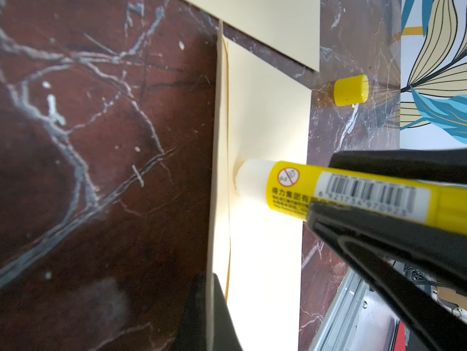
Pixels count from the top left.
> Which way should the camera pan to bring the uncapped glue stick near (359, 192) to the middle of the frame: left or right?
Right
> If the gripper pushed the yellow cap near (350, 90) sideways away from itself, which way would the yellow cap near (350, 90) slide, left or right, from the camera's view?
Right
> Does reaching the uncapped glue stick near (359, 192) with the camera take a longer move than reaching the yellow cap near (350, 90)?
No
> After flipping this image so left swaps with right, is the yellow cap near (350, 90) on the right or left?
Left
